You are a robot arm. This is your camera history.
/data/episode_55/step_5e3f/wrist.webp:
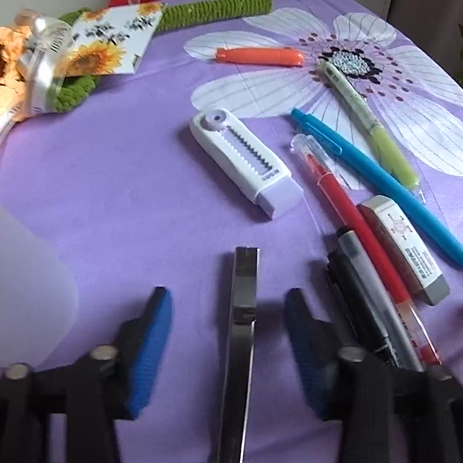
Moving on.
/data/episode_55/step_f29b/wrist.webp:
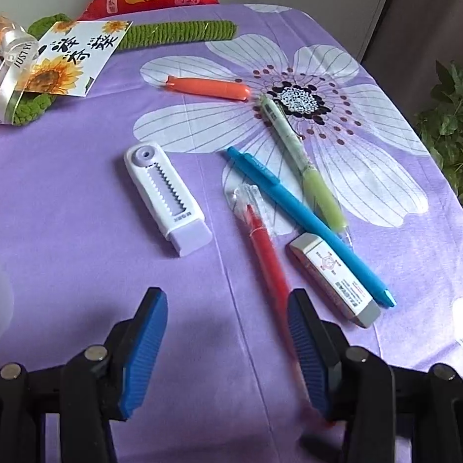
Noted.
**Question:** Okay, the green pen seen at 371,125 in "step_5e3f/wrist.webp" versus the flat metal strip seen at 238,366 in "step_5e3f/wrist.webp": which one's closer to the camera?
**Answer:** the flat metal strip

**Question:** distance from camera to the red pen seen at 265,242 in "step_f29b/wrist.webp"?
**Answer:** 16.6 centimetres

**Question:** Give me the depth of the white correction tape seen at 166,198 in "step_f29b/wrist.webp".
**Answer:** 16.3 centimetres

